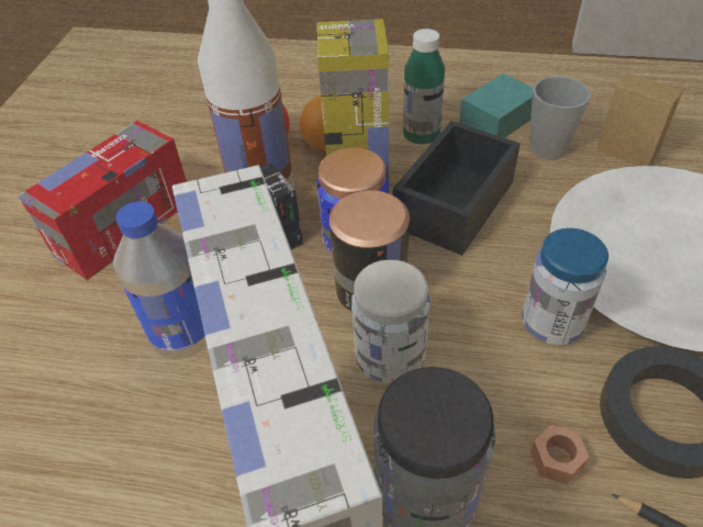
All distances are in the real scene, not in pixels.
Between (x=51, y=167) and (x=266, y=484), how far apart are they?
0.71 m

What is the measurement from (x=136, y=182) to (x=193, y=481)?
0.32 metres

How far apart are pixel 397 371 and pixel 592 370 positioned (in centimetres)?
18.5

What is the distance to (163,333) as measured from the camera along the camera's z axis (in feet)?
1.93

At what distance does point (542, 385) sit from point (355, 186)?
0.26 m

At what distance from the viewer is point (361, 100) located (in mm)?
651

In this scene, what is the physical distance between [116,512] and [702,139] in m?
0.79

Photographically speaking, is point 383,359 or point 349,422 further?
point 383,359

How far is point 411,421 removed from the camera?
1.352ft

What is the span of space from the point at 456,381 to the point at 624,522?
202 mm

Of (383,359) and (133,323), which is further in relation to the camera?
(133,323)

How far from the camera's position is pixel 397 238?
0.57 meters

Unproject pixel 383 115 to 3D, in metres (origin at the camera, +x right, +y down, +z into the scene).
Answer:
(0.034, -0.155, 0.665)

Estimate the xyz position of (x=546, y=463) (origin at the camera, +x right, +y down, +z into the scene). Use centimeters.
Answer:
(15.8, 16.2, 51.1)

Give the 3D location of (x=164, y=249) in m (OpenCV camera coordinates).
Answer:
(-0.156, -0.011, 0.534)

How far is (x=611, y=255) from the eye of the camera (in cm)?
67.9

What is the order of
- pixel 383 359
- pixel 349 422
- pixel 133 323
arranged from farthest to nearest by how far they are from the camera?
pixel 133 323 > pixel 383 359 > pixel 349 422

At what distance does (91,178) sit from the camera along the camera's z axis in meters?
0.66

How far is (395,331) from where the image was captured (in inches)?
20.68

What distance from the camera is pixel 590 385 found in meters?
0.58

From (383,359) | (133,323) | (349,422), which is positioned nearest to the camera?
(349,422)

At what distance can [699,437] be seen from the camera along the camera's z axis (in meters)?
0.54
